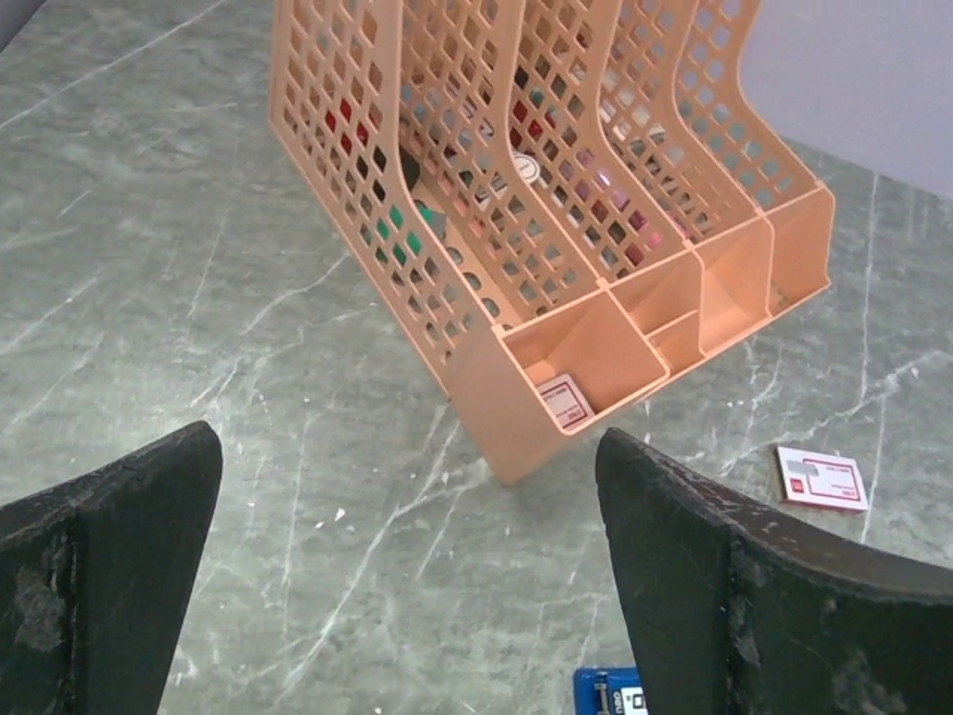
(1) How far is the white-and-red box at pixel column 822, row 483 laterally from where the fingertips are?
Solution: 28.1 cm to the right
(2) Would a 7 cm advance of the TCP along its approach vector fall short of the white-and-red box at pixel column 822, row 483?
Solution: Yes
